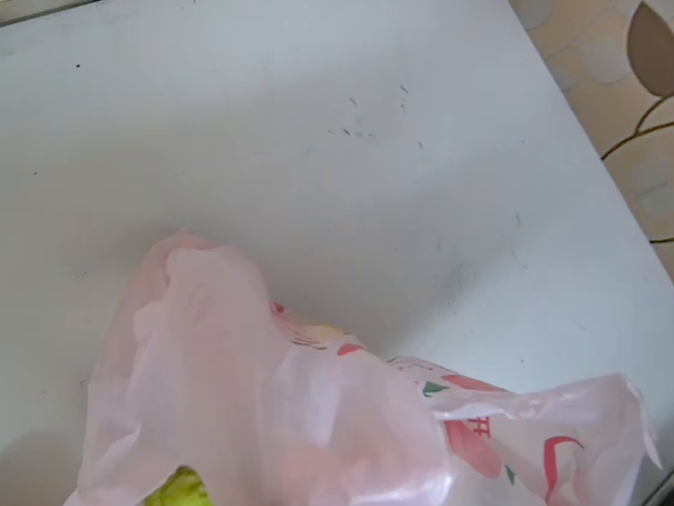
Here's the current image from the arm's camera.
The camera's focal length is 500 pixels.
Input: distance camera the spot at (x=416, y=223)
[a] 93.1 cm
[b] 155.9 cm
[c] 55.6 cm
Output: c
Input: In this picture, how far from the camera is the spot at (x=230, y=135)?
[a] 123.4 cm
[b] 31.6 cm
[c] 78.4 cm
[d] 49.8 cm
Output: d
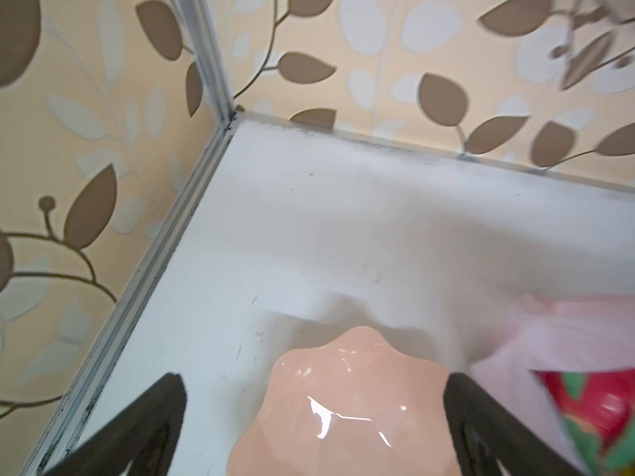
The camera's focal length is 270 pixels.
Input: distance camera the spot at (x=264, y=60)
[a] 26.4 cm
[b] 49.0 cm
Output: b
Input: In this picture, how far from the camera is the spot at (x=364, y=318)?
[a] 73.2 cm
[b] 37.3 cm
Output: b
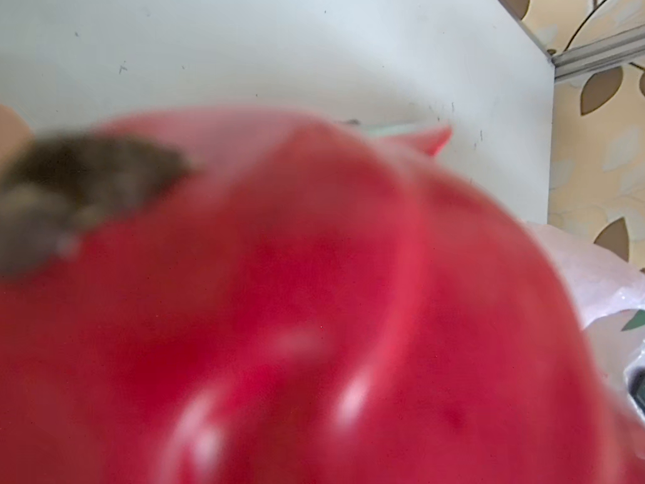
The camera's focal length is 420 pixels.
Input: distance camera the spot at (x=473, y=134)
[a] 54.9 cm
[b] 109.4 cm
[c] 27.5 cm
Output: a
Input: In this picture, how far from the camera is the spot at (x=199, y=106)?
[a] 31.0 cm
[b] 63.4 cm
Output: a
